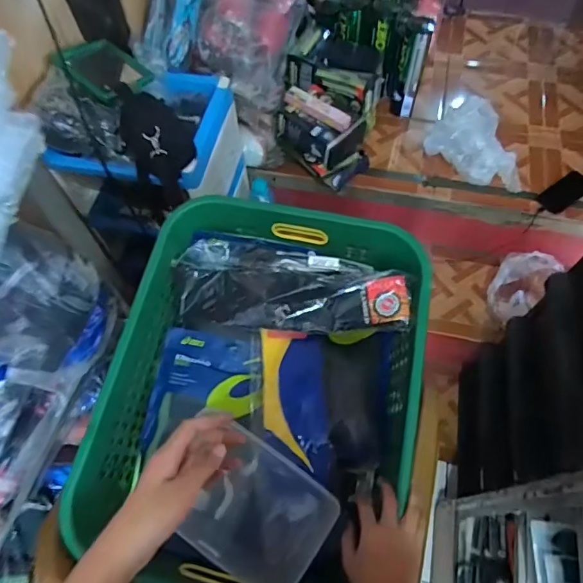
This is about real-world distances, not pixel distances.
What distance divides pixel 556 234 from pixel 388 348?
71.0 centimetres

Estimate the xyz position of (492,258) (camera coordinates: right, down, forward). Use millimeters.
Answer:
(589, -97, 1299)

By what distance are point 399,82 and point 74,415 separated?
1.161 meters

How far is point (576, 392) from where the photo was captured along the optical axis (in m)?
0.702

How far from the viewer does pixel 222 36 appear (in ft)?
3.296

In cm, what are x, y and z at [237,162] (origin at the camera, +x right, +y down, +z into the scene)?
(-14.2, -33.9, 116.2)

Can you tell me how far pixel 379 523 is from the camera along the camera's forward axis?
541mm

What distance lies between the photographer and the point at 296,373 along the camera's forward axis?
2.292ft

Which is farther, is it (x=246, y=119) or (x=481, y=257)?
(x=481, y=257)

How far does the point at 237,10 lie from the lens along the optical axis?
1009 mm

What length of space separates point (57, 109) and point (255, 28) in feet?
1.529

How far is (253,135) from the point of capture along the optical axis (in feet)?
3.969

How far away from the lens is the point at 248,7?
1.019 m

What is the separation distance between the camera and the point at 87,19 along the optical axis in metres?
0.960

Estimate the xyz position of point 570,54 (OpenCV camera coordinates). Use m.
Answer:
(0.905, -0.770, 1.440)

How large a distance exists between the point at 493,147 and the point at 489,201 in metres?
0.142

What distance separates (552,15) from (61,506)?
1.942m

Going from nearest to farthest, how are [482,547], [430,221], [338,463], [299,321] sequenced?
1. [338,463]
2. [299,321]
3. [482,547]
4. [430,221]

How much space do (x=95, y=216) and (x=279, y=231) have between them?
60.7cm

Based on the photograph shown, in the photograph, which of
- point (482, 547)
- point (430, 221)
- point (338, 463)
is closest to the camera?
point (338, 463)

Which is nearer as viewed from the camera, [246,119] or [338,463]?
[338,463]

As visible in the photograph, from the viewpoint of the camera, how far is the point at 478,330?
124.3 centimetres

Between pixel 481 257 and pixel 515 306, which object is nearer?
pixel 515 306
